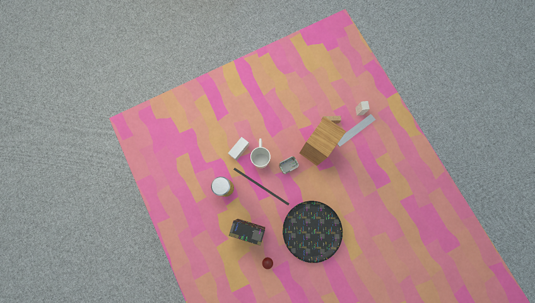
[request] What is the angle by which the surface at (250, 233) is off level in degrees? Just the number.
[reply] 0
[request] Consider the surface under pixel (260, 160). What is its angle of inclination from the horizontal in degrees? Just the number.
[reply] 0
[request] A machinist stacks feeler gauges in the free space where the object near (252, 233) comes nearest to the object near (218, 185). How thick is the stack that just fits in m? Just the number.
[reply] 0.091
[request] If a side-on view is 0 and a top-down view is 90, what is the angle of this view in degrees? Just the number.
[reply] 79
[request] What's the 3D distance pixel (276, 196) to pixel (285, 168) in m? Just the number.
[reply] 0.114
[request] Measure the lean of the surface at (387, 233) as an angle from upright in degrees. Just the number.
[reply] 90
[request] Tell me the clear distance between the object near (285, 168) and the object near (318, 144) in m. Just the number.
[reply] 0.030
